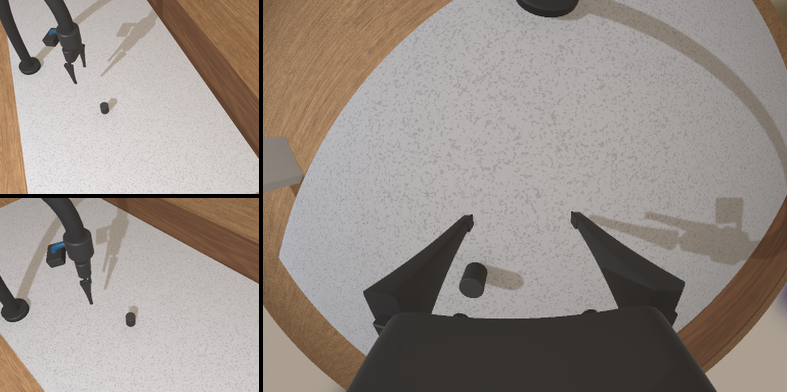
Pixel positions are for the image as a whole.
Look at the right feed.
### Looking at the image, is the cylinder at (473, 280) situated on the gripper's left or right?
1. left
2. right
1

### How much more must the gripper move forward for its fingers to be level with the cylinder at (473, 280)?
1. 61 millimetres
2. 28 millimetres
1

